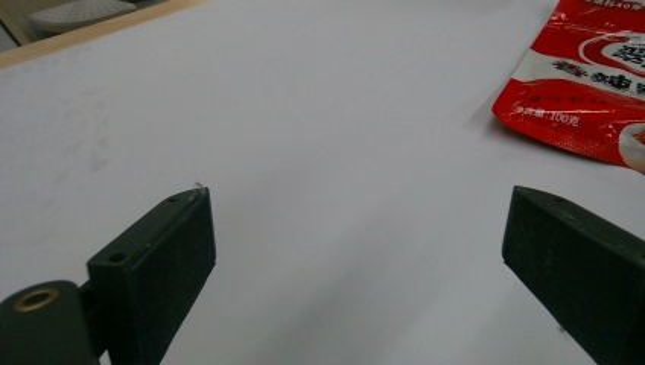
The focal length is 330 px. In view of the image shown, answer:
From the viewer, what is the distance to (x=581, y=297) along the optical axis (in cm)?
7.0

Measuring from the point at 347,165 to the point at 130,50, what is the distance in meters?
0.249

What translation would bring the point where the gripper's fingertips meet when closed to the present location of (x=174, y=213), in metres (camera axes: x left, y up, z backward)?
(0.046, -0.001, 0.035)

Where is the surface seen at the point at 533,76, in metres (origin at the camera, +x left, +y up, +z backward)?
(-0.164, 0.081, -0.252)

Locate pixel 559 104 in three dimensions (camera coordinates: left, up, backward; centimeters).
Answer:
(-15.5, 5.1, -21.3)

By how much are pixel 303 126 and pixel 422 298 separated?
138mm

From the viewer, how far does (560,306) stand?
0.251 feet

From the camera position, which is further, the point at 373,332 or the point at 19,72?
the point at 19,72

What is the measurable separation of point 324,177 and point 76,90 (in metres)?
0.229

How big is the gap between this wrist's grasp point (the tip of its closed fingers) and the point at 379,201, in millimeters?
84

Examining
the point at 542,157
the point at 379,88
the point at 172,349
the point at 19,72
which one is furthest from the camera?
the point at 19,72

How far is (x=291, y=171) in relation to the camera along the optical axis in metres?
0.210

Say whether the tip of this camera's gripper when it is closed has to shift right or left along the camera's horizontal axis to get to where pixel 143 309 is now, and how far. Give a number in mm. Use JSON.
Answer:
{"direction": "left", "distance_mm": 45}

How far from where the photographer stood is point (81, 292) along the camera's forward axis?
0.200 ft

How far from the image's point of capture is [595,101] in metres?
0.208

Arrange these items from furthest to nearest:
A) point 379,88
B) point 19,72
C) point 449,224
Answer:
point 19,72
point 379,88
point 449,224

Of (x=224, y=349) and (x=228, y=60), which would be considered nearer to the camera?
(x=224, y=349)

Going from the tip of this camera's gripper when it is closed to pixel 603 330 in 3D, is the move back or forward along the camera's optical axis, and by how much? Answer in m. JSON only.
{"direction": "back", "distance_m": 0.047}

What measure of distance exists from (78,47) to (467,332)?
39.9 centimetres

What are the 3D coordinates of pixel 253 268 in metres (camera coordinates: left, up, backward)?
(0.035, -0.045, -0.169)

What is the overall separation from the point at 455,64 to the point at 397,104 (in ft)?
0.253

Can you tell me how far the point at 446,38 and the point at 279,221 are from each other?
24.2 cm

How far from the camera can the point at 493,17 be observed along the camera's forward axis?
33.1cm

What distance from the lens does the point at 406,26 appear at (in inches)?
12.76

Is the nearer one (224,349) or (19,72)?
(224,349)

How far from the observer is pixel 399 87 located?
0.859 feet

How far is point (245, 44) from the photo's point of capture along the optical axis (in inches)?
12.25
